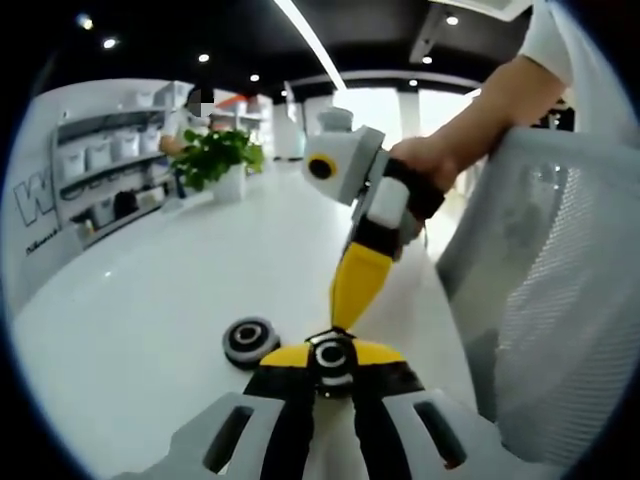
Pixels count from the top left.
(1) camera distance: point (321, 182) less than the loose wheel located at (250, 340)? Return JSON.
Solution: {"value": false}
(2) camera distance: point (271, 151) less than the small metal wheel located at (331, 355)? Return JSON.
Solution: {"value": false}
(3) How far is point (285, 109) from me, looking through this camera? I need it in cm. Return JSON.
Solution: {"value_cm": 434.8}
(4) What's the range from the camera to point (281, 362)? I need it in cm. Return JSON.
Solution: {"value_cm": 8.5}
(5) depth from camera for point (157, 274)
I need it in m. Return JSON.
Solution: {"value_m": 0.260}
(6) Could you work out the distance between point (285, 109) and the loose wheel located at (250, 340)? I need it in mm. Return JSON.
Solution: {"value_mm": 5490}
